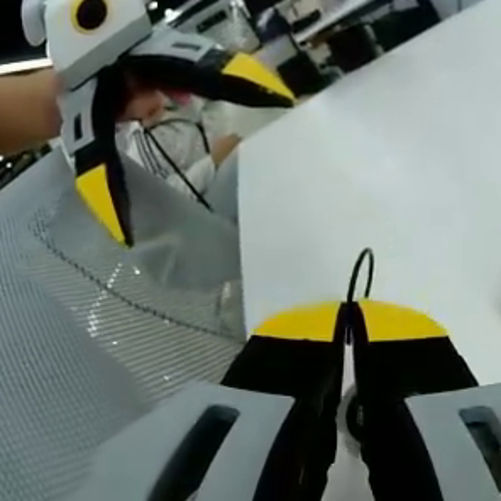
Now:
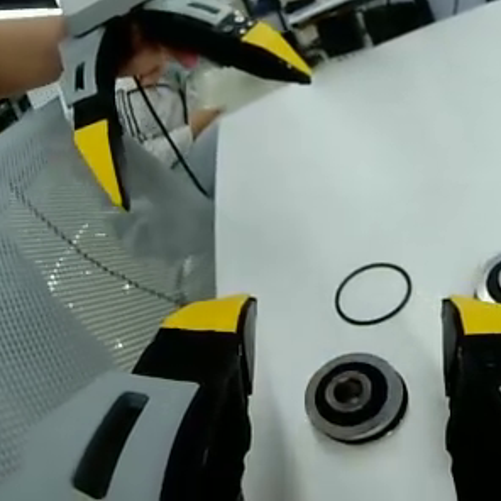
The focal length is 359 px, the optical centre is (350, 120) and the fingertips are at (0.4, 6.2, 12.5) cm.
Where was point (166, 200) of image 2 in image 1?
[189, 234]
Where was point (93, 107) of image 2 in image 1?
[92, 154]
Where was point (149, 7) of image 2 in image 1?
[136, 53]
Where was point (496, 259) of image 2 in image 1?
out of view
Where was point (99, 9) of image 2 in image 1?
[87, 61]
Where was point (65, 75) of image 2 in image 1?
[64, 126]
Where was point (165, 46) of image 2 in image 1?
[159, 87]
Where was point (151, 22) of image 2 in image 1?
[141, 66]
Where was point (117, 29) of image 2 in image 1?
[109, 78]
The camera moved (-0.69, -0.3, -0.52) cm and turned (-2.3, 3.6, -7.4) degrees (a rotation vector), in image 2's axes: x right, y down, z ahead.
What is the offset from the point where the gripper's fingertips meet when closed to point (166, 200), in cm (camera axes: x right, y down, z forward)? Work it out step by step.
In image 1: (189, 234)
Lens distortion: too large to triangulate
Estimated depth ≈ 30.3 cm
Right of the camera ≈ -17.4 cm
Down from the camera ≈ 7.6 cm
Offset = (right, down, depth) − fingertips = (-17.4, 7.6, 30.3) − (0.4, 6.2, 12.5) = (-17.8, 1.4, 17.8) cm
Between the fingers? no
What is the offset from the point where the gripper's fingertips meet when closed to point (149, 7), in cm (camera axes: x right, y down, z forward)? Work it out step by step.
In image 1: (136, 53)
Lens distortion: too large to triangulate
Estimated depth ≈ 20.3 cm
Right of the camera ≈ -13.3 cm
Down from the camera ≈ -7.5 cm
Offset = (right, down, depth) − fingertips = (-13.3, -7.5, 20.3) − (0.4, 6.2, 12.5) = (-13.7, -13.7, 7.8) cm
Between the fingers? no
